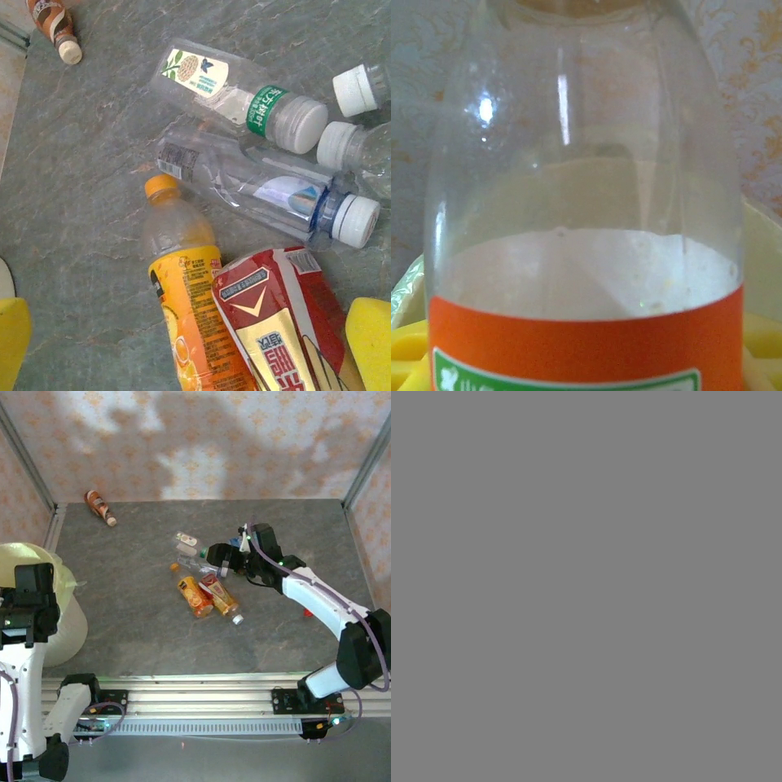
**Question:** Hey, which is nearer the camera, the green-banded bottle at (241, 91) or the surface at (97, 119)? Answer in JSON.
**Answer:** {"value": "green-banded bottle at (241, 91)"}

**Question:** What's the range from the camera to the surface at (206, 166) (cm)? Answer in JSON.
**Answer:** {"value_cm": 25}

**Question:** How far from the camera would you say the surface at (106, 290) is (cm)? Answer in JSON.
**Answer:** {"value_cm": 37}

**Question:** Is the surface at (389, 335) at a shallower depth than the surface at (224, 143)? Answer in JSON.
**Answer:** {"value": true}

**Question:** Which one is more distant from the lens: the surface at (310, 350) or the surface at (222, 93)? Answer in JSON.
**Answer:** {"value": "surface at (222, 93)"}

